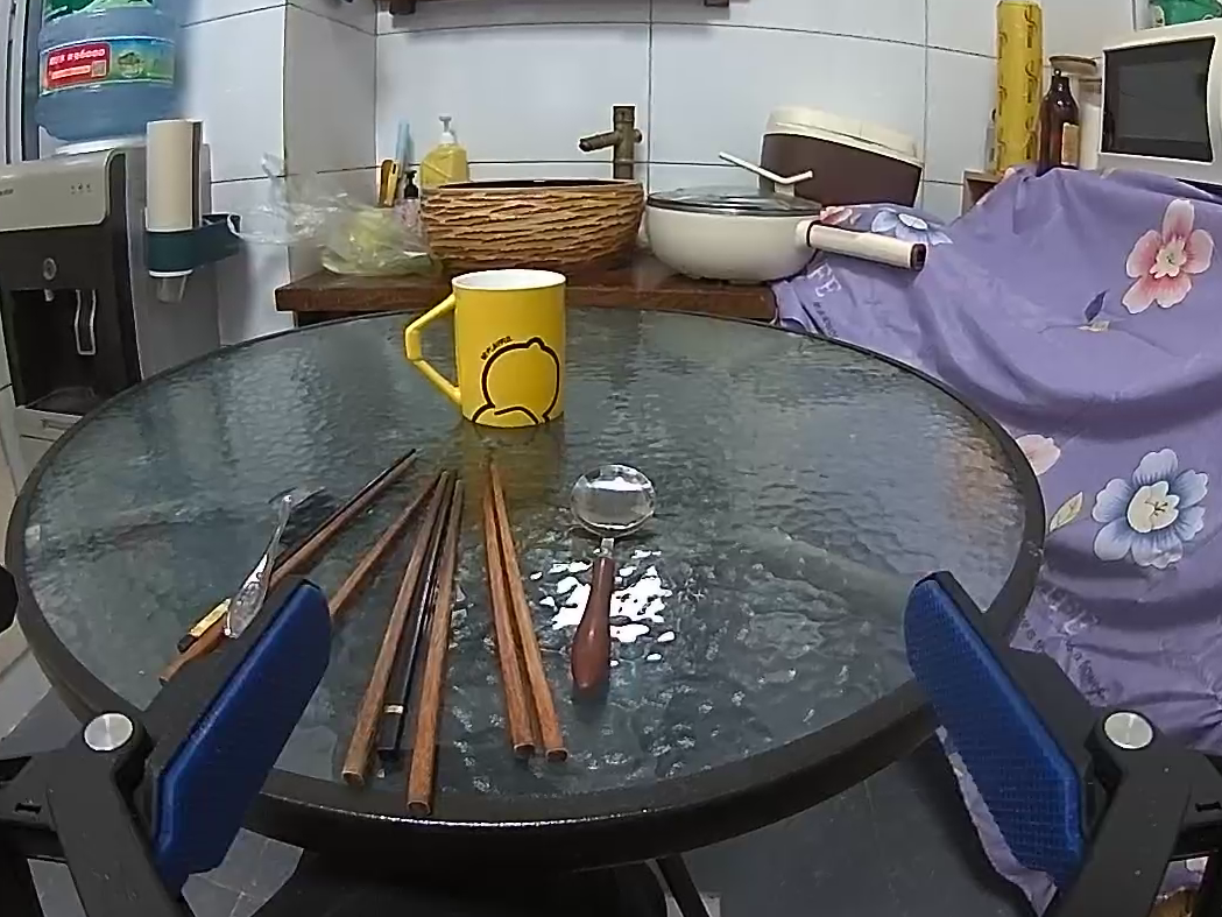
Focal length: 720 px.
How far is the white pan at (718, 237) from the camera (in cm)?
109.8
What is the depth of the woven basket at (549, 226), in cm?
117.9
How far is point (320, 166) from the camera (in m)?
1.221
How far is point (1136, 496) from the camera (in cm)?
59.2
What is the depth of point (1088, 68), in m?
1.050
